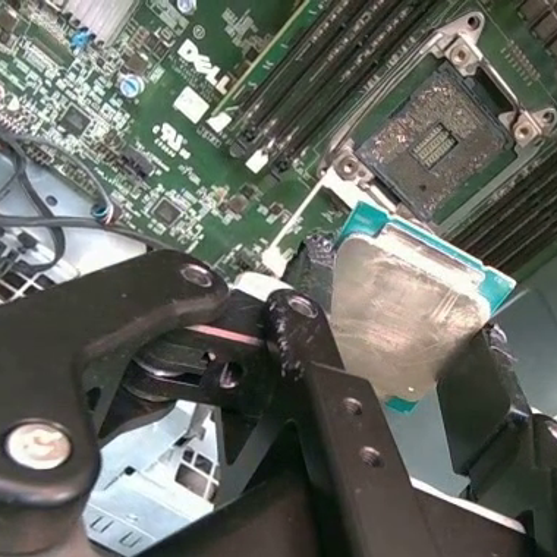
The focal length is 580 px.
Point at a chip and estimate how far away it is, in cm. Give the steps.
Pixel: (441, 138)
Edges: (388, 185), (481, 102)
Span in the image = √((481 − 388)² + (185 − 102)²) = 125 px
Real span ≈ 5.7 cm
Distance from the camera = focal length × real span / span in the image = 580 × 5.7 / 125 = 26.4 cm
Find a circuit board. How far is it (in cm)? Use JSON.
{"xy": [181, 160], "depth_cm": 28.7}
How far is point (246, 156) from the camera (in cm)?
28.0
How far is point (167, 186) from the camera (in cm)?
29.6
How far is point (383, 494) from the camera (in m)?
0.07
